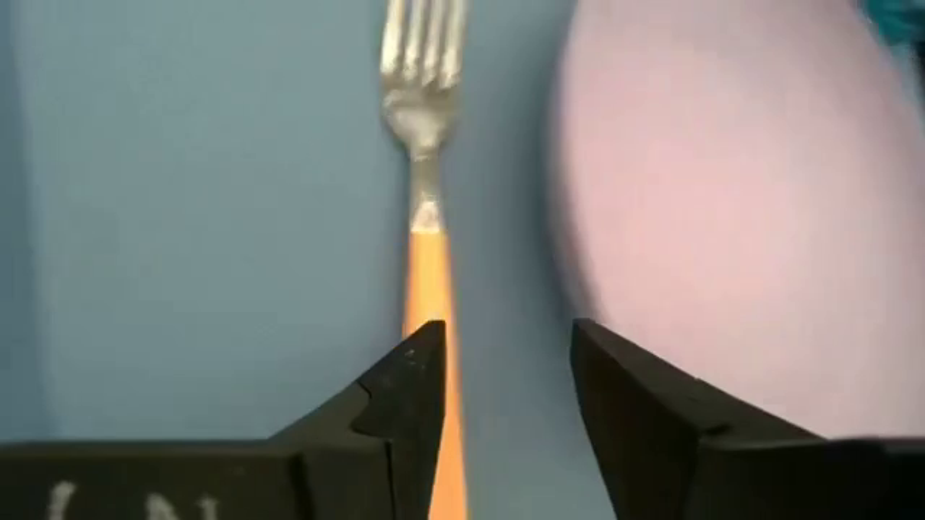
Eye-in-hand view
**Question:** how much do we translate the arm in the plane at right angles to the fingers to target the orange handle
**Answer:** Left by 2.0cm; up by 0.2cm.

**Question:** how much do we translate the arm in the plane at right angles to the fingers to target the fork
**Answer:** Left by 2.3cm; up by 7.7cm.

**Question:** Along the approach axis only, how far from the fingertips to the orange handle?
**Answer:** 1.9cm.

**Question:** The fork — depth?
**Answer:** 14.7cm.

